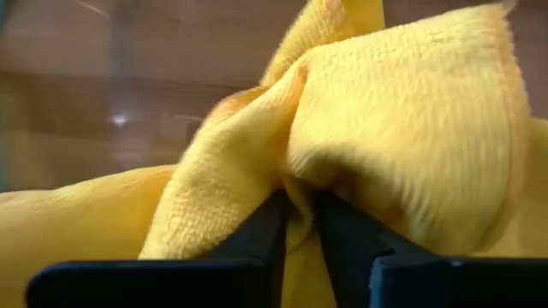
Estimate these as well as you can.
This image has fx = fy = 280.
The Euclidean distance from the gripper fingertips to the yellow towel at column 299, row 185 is 1.5 centimeters.
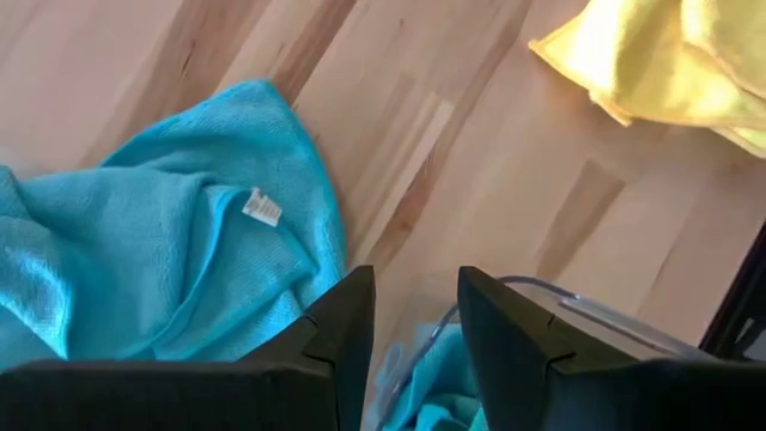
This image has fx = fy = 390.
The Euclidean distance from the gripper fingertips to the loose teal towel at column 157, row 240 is 16.9 centimeters.
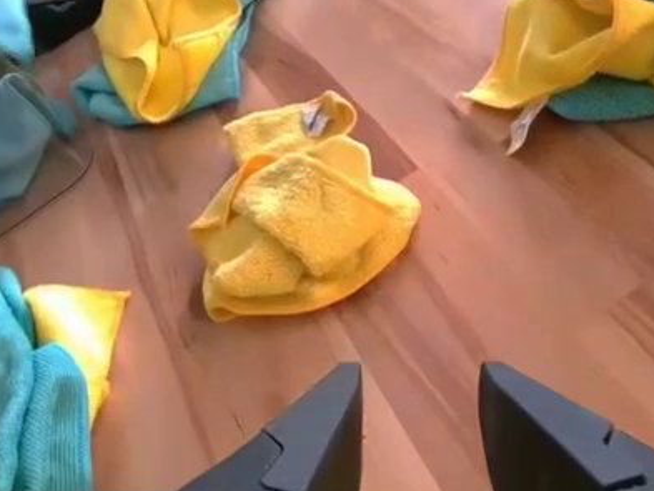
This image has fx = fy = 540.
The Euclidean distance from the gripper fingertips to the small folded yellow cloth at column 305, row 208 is 18.5 centimeters.
